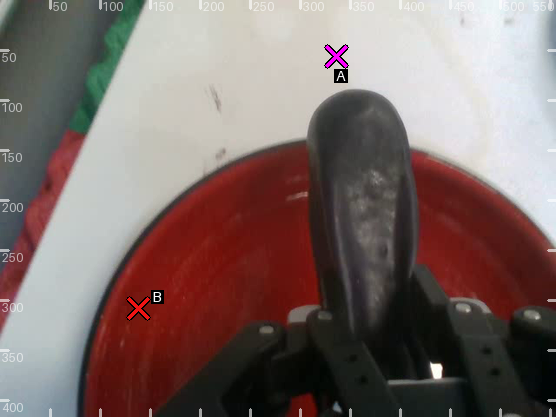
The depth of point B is 26.1 cm.
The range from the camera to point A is 31.6 cm.
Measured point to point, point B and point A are 18.3 cm apart.
